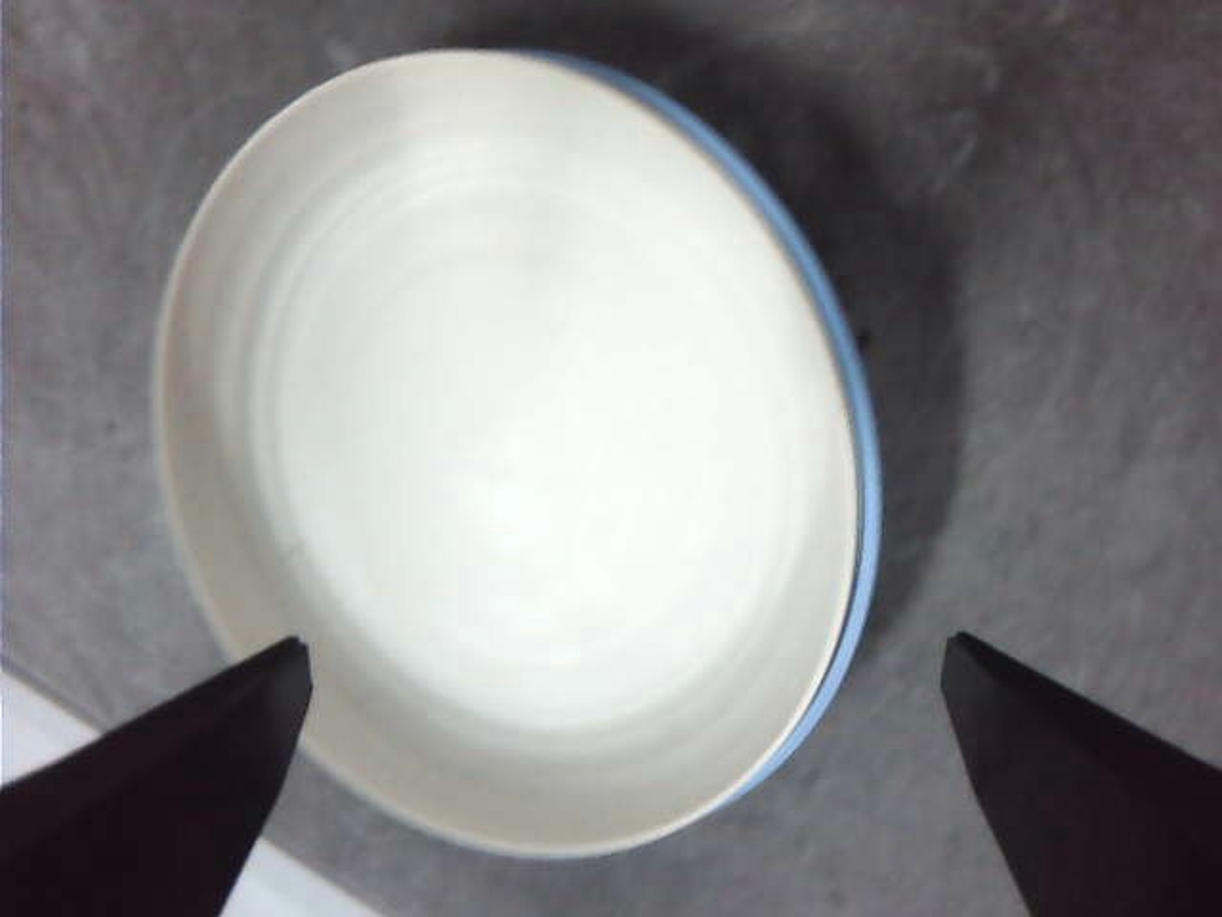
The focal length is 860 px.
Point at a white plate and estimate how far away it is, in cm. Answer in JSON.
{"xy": [506, 440], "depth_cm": 25.0}
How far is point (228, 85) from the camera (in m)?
0.270
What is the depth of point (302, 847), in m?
0.352
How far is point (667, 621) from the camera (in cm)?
23.6
